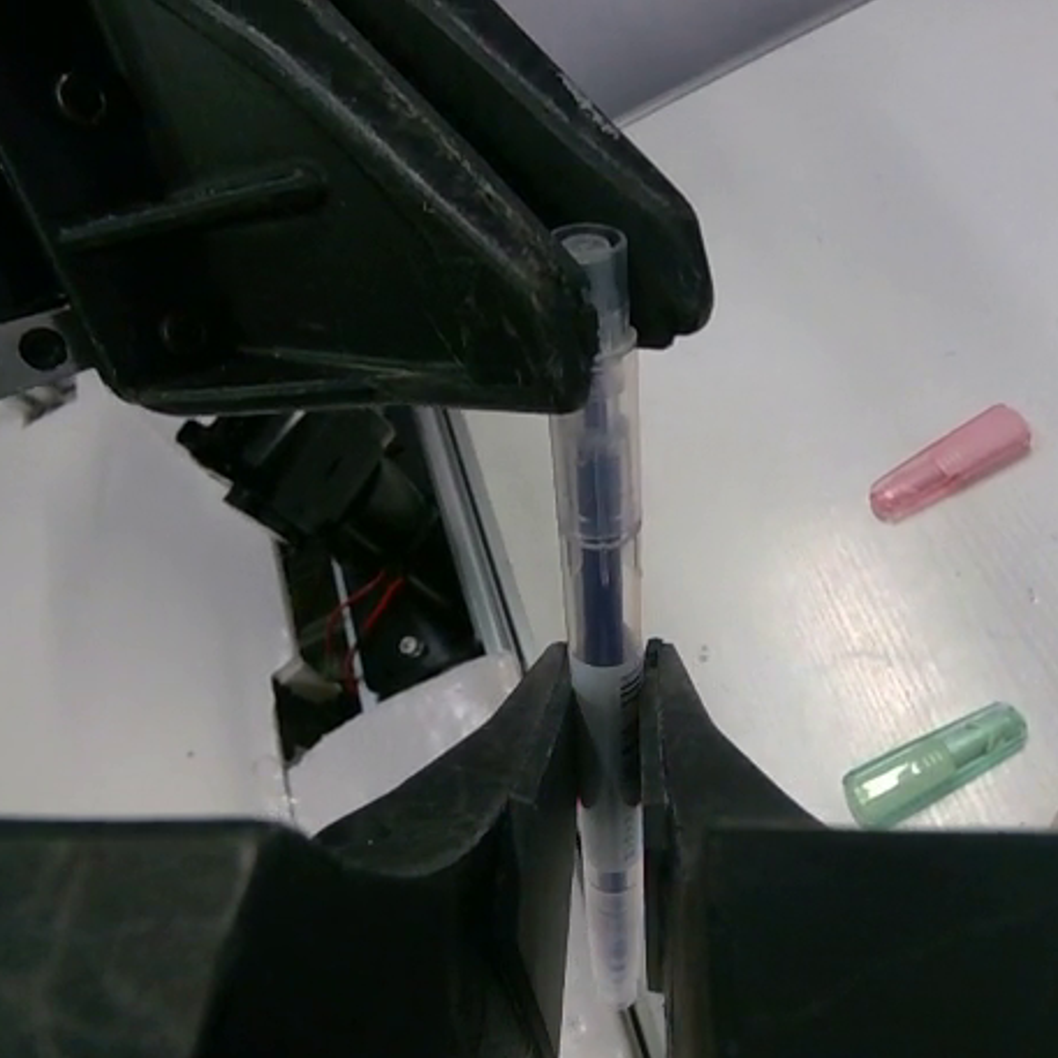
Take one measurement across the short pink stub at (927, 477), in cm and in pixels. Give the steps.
Real span ~ 8.7 cm
Edge pixels: (871, 509), (1024, 422)
Apparent span = sqrt((1024 - 871)**2 + (509 - 422)**2) = 176 px
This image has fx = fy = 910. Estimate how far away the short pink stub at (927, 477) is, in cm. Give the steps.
Depth = focal length * real span / apparent span = 910 * 8.7 / 176 = 45.0 cm
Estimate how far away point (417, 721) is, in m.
0.49
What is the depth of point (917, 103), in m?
0.57
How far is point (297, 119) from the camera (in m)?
0.09
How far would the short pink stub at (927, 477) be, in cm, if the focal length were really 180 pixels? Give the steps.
Depth = focal length * real span / apparent span = 180 * 8.7 / 176 = 8.9 cm
